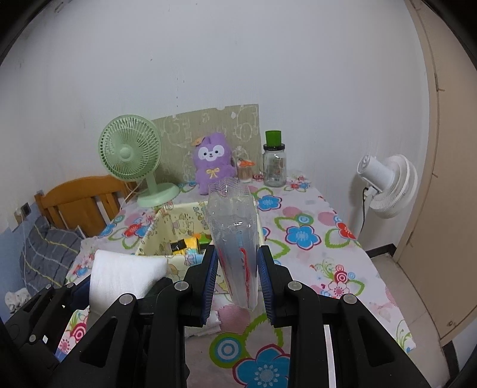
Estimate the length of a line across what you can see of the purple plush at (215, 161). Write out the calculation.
True size ≈ 12.4 cm
Edge pixels: (195, 167), (230, 158)
Size in pixels = √((230 - 195)² + (167 - 158)²) = 36 px
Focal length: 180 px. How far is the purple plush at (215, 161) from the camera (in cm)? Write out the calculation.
Depth = focal length · true size / size in pixels = 180 · 12.4 / 36 = 62.0 cm
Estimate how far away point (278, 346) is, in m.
0.192
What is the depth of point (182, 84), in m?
0.558
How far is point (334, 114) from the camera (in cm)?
61.7
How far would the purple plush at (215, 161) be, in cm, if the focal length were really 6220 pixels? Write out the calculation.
Depth = focal length · true size / size in pixels = 6220 · 12.4 / 36 = 2142.4 cm
